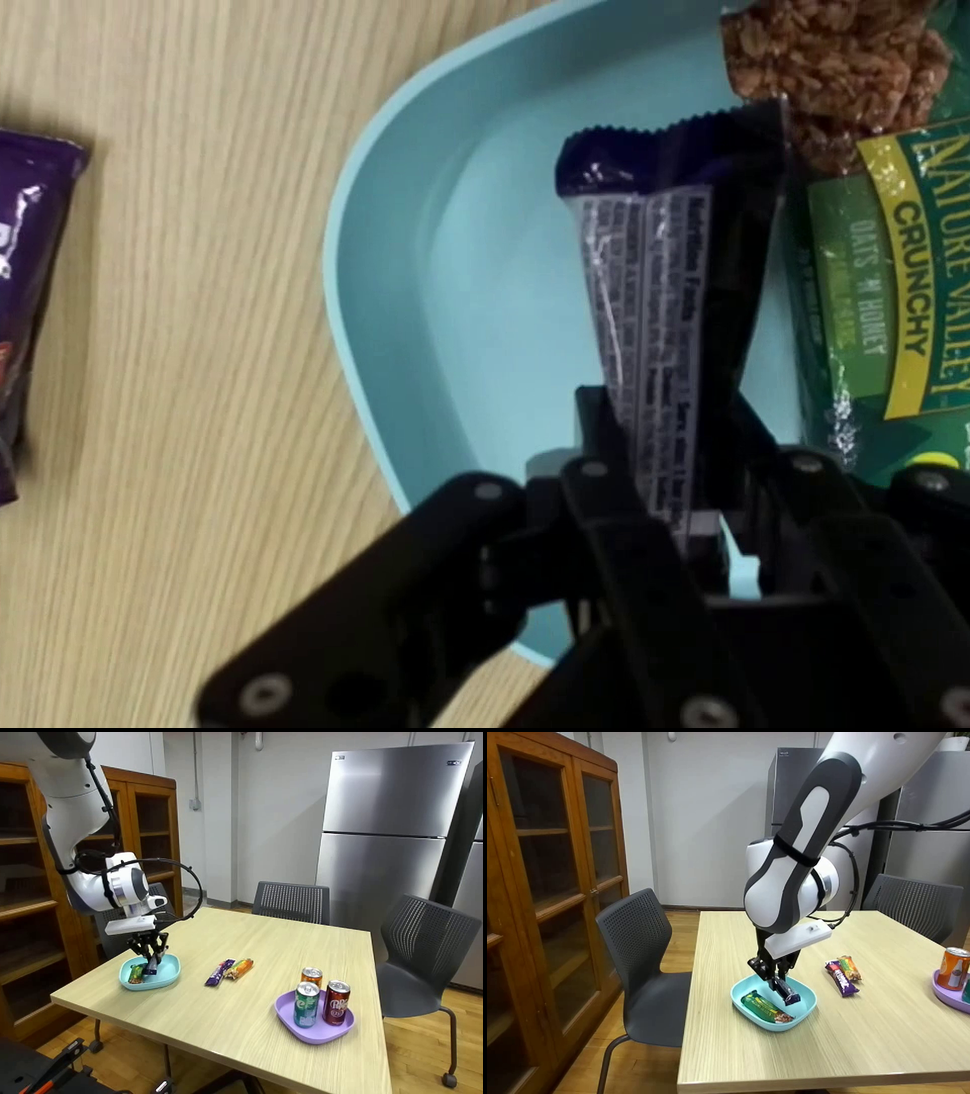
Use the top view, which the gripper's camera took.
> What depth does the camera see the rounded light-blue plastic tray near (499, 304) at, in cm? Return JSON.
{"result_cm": 22}
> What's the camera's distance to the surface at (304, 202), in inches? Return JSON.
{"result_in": 9}
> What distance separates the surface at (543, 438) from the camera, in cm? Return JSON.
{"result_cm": 23}
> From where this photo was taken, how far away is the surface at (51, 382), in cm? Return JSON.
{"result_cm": 26}
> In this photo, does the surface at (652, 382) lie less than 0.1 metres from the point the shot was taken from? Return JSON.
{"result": false}
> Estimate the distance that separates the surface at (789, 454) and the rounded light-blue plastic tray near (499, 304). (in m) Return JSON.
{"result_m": 0.11}
